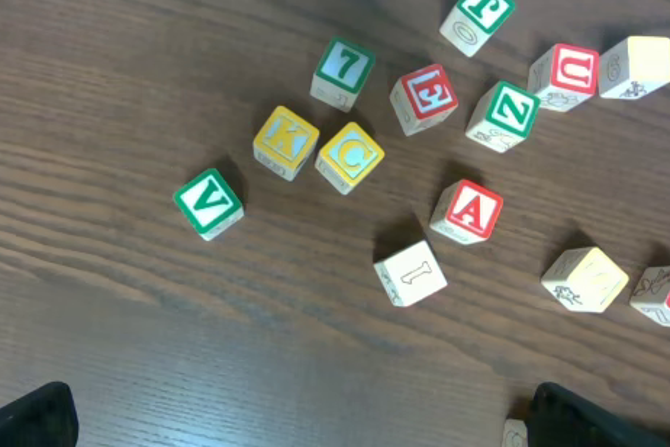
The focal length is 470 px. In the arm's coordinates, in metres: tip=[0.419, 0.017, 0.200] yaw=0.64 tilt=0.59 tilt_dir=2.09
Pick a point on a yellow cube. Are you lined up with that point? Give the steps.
Yellow cube: at (350, 156)
Going straight down, the gripper lands at: (268, 340)
Offset right in the image ≈ 0.046 m
Offset up in the image ≈ 0.112 m
Image right, in the arm's axes = (cos(yaw), sin(yaw)) = (cos(0.64), sin(0.64)) = (0.802, 0.597)
Image up, in the arm's axes = (-sin(yaw), cos(yaw)) = (-0.597, 0.802)
Move = offset right × image right + offset up × image up = 0.046 × (0.802, 0.597) + 0.112 × (-0.597, 0.802) = (-0.030, 0.117) m
Goal = tip + move = (0.419, 0.017) + (-0.030, 0.117) = (0.389, 0.134) m
Distance to move = √((-0.030)² + 0.117²) = 0.121 m
Lined up (within 0.02 m)? 0.121 ≥ 0.02, so no
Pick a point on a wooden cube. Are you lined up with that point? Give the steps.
Wooden cube: at (586, 280)
Going straight down, the gripper lands at: (268, 340)
Offset right in the image ≈ 0.192 m
Offset up in the image ≈ 0.039 m
Image right, in the arm's axes = (cos(yaw), sin(yaw)) = (cos(0.64), sin(0.64)) = (0.802, 0.597)
Image up, in the arm's axes = (-sin(yaw), cos(yaw)) = (-0.597, 0.802)
Move = offset right × image right + offset up × image up = 0.192 × (0.802, 0.597) + 0.039 × (-0.597, 0.802) = (0.131, 0.146) m
Goal = tip + move = (0.419, 0.017) + (0.131, 0.146) = (0.550, 0.163) m
Distance to move = √(0.131² + 0.146²) = 0.196 m
Lined up (within 0.02 m)? 0.196 ≥ 0.02, so no
